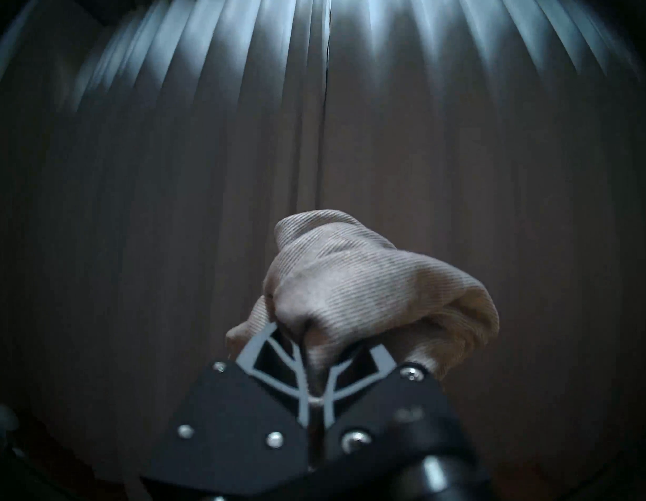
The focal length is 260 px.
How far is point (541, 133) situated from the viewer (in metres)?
0.80

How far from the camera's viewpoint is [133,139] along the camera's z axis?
1070 millimetres

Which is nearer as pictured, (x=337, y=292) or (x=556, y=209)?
(x=337, y=292)

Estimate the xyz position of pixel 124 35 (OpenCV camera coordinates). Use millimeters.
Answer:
(-1334, -1450, 1277)

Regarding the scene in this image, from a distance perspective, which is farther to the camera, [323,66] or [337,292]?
[323,66]

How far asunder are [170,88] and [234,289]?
40.10 inches

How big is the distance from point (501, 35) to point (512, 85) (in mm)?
301

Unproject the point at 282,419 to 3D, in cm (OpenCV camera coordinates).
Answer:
(-1.0, 4.3, 6.1)

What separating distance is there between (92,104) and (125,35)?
56.3 cm

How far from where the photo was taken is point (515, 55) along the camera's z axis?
0.85m

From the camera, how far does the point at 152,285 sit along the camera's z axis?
36.08 inches

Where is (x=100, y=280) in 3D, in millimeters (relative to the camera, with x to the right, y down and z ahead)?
(-971, 135, 981)

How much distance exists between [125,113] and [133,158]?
324mm

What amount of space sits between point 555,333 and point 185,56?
1.93 m

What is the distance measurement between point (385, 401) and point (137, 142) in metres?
1.44

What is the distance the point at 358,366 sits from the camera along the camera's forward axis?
0.292ft

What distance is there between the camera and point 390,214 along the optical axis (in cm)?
84.7

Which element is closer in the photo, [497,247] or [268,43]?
[497,247]

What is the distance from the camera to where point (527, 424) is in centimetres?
69.5

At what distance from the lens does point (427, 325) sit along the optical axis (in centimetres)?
11.6

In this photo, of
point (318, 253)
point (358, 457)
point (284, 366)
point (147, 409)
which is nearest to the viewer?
point (358, 457)

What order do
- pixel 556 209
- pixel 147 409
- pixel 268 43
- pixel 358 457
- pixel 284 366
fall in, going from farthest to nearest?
pixel 268 43 > pixel 147 409 > pixel 556 209 > pixel 284 366 > pixel 358 457

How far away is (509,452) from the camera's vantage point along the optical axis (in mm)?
690
